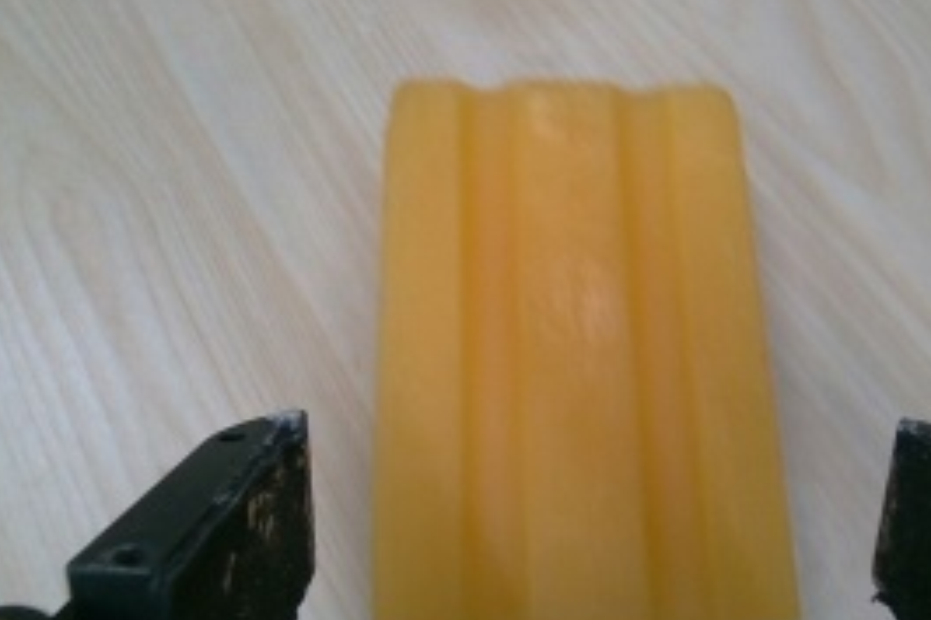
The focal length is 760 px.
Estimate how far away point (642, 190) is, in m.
0.15
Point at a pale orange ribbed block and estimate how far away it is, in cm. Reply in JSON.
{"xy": [579, 520], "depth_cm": 13.0}
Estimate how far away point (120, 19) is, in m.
0.19
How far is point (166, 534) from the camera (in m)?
0.07
